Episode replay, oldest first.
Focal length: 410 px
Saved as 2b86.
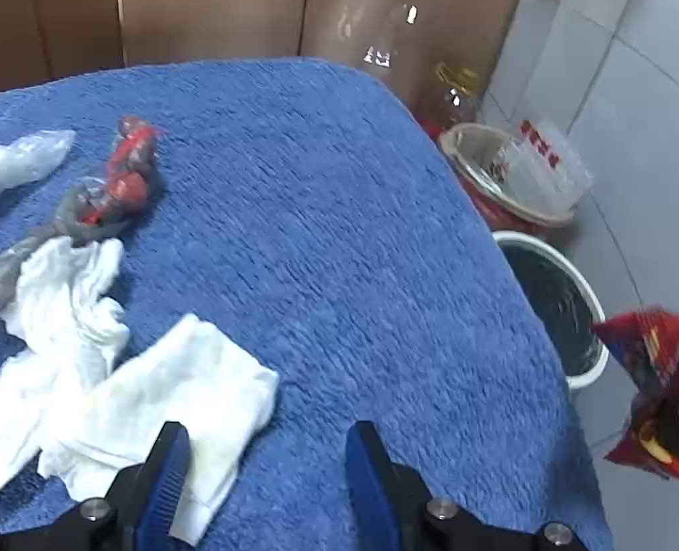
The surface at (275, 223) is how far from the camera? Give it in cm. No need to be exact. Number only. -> 19
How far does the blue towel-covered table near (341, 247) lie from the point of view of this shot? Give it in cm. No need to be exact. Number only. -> 19
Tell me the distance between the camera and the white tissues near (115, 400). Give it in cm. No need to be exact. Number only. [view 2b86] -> 11
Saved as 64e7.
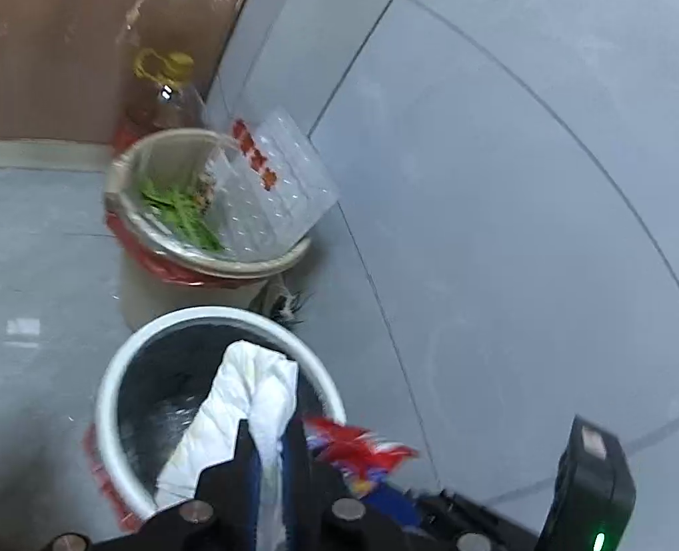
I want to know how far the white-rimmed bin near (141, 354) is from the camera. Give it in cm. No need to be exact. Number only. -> 35
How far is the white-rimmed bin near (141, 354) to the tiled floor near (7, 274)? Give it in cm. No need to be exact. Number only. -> 43
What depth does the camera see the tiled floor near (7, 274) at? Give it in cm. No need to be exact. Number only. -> 54
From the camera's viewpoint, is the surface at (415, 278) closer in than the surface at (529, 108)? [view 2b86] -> yep
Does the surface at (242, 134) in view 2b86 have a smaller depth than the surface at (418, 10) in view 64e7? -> yep
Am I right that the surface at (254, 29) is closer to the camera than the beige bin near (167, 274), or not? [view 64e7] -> nope
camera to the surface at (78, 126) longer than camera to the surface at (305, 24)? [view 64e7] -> yep
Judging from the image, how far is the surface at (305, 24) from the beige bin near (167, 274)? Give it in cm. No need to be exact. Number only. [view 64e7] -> 40
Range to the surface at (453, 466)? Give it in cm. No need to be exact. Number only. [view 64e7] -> 37
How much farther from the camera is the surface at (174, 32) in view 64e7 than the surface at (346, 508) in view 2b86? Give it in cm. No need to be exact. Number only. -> 47
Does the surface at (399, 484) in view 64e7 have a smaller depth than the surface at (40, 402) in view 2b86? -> nope
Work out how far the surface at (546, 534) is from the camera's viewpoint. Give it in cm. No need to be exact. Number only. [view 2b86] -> 7
